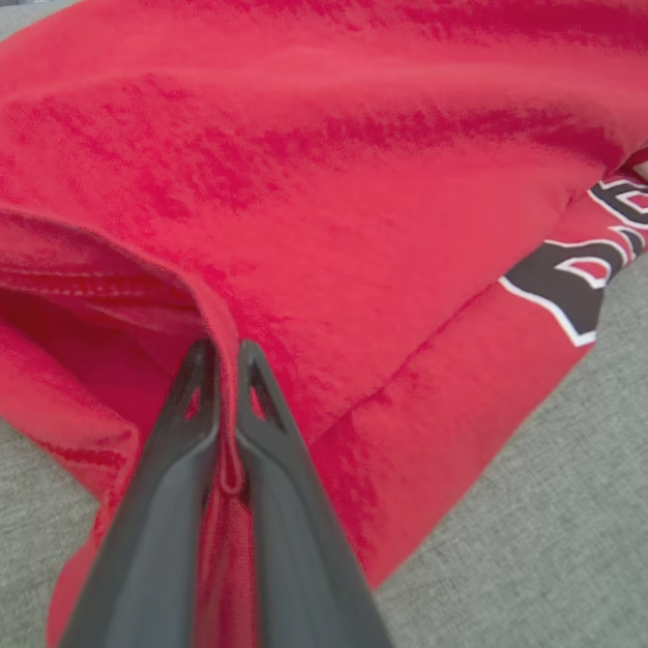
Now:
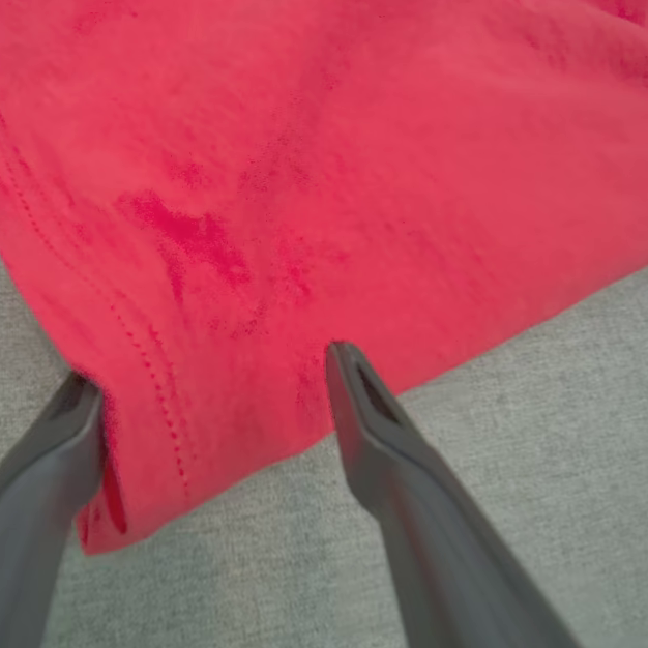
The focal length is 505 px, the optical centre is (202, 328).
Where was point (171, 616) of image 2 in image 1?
out of view
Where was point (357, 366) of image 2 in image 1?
on the gripper
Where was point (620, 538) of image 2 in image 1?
out of view
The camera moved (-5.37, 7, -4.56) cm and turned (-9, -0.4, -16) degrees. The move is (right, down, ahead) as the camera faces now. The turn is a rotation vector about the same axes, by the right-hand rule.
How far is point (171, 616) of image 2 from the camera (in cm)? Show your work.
Match in image 1: out of view, so can't triangulate
Depth by eye ≈ 11.7 cm
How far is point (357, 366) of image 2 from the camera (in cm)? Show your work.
Match in image 1: it moves with the camera, so can't triangulate
Depth by eye ≈ 9.4 cm
